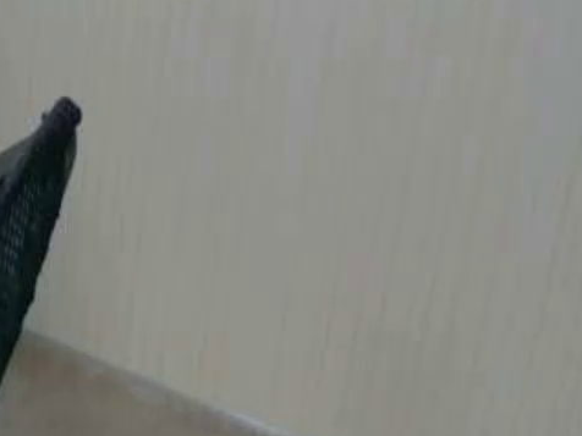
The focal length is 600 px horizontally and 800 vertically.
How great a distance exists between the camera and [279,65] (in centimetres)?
89.0

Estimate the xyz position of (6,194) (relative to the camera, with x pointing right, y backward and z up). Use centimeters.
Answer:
(-4.6, -9.7, 0.3)

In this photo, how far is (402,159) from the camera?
88.4cm

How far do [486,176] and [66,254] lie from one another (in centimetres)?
68.2

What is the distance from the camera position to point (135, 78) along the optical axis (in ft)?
3.064

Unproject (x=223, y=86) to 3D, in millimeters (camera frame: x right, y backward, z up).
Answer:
(-105, -911, 152)

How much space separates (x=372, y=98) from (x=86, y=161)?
0.470 meters

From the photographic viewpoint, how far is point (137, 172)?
3.155ft

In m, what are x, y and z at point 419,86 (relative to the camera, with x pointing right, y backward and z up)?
(0.186, -0.860, 0.144)

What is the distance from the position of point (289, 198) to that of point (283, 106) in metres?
0.106

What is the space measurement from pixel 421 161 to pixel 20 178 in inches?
32.16

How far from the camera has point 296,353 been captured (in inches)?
38.17

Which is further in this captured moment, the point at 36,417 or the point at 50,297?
the point at 50,297

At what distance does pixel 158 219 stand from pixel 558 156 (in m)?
0.610

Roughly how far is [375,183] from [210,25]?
30.8 centimetres

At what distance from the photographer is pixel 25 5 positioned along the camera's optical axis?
0.944 m

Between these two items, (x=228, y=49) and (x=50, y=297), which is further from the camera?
(x=50, y=297)

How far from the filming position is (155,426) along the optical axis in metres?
0.946

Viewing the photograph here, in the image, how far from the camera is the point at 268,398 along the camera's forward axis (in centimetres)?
99.3

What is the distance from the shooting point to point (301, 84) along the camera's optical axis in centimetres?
89.0
